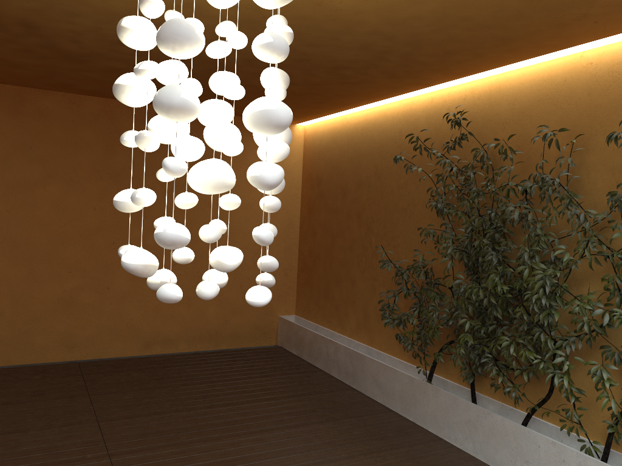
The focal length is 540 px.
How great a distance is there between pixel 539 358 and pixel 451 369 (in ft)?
4.32

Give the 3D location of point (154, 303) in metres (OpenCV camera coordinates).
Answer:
(-1.89, 0.86, 6.51)

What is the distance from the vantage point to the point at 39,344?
19.5 ft

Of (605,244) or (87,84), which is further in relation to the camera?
(87,84)

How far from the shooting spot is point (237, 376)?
5.80 metres

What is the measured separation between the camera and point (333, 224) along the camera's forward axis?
6563 mm

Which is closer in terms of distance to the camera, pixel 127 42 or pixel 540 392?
pixel 127 42

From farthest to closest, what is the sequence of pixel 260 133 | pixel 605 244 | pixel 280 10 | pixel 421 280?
pixel 421 280
pixel 605 244
pixel 280 10
pixel 260 133

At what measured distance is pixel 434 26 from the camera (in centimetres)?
335

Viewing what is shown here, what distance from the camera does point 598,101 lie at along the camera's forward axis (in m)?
3.56

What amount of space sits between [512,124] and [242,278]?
13.2 feet

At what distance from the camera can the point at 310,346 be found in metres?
6.47

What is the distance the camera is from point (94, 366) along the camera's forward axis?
5887 millimetres

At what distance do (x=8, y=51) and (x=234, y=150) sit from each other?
11.5 feet

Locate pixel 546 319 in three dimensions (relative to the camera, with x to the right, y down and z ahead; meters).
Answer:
(1.48, 0.54, 3.38)

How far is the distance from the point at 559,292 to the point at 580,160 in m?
0.95

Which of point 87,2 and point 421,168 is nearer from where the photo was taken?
point 87,2

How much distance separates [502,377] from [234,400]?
2489mm

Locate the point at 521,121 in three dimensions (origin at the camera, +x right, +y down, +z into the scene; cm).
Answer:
(161, -85, 412)

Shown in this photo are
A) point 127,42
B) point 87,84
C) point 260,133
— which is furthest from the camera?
point 87,84

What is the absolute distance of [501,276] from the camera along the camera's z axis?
3.95 metres

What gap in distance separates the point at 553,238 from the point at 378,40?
186 cm

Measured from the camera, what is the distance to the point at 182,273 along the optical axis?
21.8 ft
